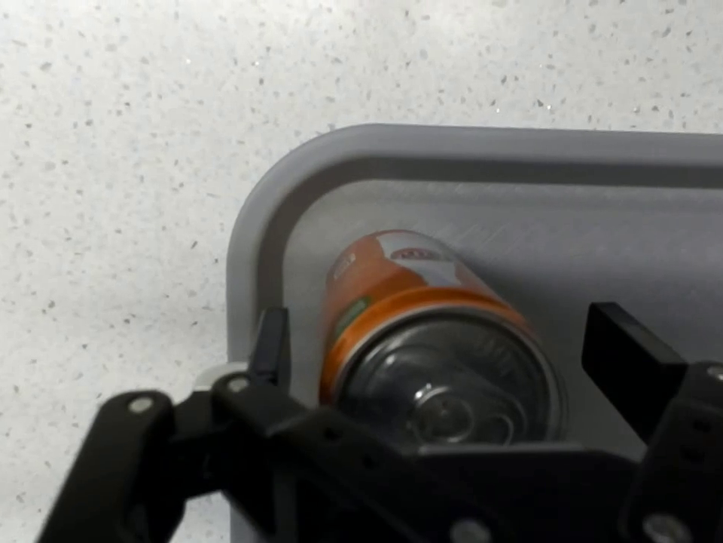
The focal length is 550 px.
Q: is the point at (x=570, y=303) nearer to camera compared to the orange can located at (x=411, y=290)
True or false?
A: false
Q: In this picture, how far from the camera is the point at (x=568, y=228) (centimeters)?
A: roughly 22.4 cm
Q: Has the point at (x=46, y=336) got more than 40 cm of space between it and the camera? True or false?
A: false
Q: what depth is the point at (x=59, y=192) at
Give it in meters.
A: roughly 0.212 m
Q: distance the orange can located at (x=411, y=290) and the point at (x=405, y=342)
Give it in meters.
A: roughly 0.013 m
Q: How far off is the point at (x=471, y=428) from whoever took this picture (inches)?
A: roughly 4.9 in
